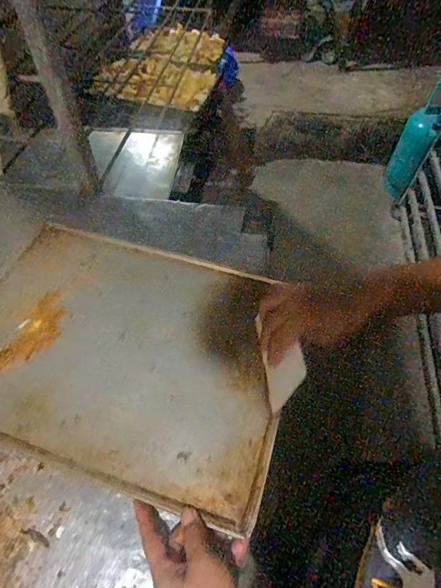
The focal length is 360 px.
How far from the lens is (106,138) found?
2.947 ft

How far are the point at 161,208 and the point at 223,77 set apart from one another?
1.759 m

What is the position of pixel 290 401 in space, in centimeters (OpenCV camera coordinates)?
(8.1, 12.4, 41.8)

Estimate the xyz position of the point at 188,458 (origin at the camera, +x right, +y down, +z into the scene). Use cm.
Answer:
(-3.5, 18.1, 39.6)

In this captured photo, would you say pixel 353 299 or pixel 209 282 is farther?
pixel 209 282

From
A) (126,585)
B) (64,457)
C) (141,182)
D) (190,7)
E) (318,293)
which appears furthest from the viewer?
(190,7)

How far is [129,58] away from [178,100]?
293mm

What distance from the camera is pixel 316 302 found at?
455 mm

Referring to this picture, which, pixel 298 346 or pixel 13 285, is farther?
pixel 13 285

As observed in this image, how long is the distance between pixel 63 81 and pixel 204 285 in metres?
1.130

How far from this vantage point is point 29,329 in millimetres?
496

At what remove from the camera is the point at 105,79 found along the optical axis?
1321mm

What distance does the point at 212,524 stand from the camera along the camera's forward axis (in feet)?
1.155

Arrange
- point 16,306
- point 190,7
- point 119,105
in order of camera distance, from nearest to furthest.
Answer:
1. point 16,306
2. point 119,105
3. point 190,7

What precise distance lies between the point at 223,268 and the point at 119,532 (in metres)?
0.361

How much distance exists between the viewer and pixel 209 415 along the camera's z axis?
1.398 ft

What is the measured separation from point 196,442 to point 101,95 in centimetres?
131.8

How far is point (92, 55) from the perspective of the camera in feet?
4.254

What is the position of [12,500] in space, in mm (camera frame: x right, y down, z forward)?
(-218, 216, 378)

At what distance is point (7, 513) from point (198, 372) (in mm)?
244

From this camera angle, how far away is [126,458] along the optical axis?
394mm

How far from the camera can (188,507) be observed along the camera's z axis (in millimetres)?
362
